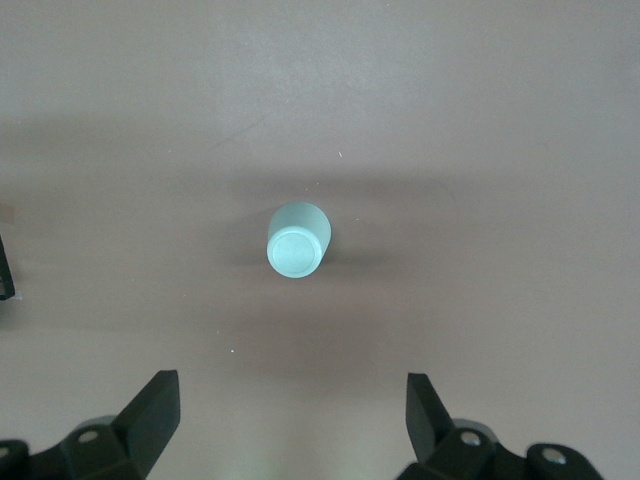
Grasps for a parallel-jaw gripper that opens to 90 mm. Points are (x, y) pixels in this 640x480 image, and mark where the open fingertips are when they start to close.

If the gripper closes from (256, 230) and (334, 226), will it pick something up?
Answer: Yes

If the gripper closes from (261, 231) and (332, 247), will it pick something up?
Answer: Yes

